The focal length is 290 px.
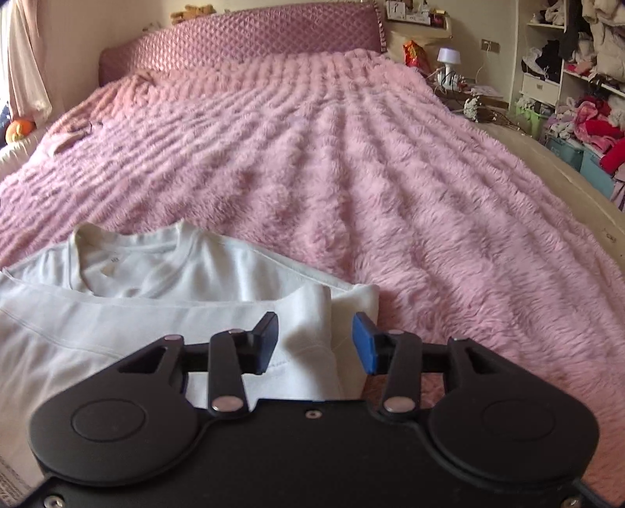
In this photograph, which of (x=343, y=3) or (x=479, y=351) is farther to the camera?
(x=343, y=3)

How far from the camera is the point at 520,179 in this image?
0.379m

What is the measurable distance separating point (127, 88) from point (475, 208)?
5.933 ft

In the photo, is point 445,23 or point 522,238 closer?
point 522,238

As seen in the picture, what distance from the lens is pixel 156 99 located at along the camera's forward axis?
46.77 inches

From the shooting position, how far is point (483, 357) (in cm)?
7.4

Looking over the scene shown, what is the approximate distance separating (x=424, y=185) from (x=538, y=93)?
7.132 ft

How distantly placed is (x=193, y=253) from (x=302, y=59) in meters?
1.444

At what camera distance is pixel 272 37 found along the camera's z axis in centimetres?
137.5

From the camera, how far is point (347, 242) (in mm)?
261

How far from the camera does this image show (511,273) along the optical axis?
0.672 feet

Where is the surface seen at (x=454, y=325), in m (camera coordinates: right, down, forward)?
(0.094, 0.049, 0.178)

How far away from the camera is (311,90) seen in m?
0.984

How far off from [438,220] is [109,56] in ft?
7.895

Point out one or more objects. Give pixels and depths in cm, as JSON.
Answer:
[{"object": "headboard", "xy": [242, 39], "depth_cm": 138.2}, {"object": "small neck label", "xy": [112, 267], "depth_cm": 25.0}]

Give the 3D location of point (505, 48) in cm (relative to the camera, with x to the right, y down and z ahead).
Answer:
(145.2, -155.9, 145.7)

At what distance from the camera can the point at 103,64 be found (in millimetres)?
1392
